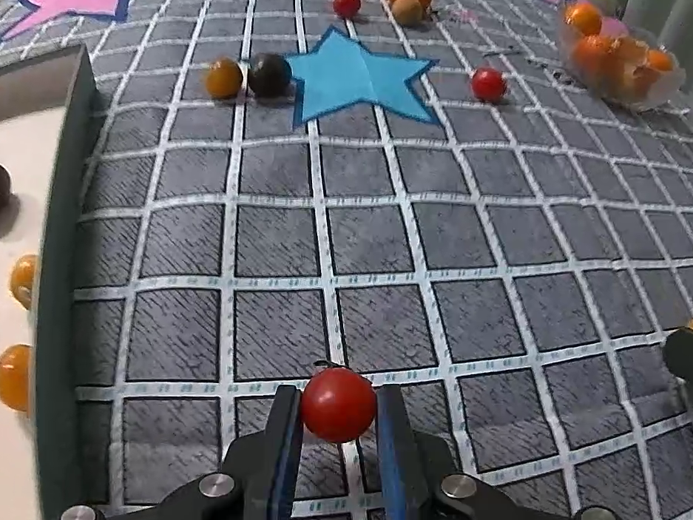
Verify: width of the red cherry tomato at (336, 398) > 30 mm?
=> no
